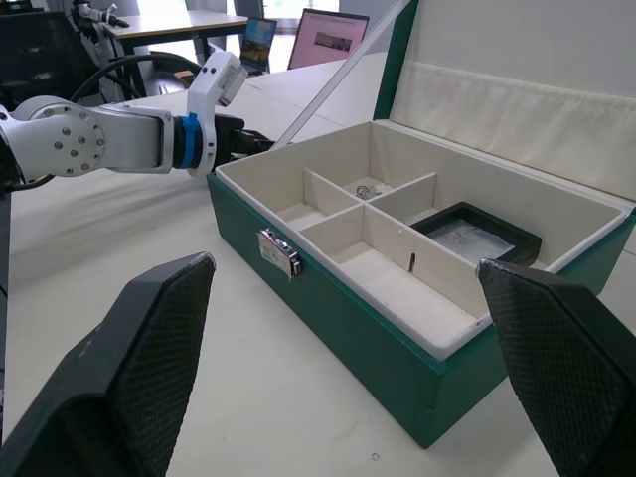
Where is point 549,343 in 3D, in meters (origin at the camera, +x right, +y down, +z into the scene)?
(0.045, 0.020, 0.074)

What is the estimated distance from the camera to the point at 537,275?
3.25 inches

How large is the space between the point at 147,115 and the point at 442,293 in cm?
28.8

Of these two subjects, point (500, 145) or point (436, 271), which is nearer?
point (436, 271)

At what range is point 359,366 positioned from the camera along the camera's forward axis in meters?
0.20

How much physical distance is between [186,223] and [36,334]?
14.4 cm

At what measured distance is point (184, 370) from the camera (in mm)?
80

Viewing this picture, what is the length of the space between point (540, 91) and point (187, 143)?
0.30 meters

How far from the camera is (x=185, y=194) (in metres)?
0.40

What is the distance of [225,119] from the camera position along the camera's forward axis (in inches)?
15.12

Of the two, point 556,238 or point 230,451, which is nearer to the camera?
point 230,451

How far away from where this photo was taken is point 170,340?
7.2cm

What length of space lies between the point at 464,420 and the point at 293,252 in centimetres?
12.2

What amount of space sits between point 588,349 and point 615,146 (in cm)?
24.2

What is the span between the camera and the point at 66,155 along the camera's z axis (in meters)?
0.30

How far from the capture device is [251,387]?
211 mm

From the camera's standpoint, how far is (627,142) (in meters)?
0.24

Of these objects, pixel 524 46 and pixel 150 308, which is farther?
pixel 524 46

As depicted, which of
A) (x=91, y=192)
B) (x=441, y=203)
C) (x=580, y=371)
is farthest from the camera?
(x=91, y=192)

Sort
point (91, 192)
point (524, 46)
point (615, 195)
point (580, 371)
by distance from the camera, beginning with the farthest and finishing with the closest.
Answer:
point (91, 192) > point (524, 46) > point (615, 195) > point (580, 371)

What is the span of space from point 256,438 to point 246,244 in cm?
13.4

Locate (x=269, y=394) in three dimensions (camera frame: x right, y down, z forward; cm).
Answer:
(-2.5, 8.2, 20.7)

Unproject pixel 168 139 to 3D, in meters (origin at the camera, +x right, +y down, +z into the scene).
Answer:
(-0.136, -0.093, 0.352)
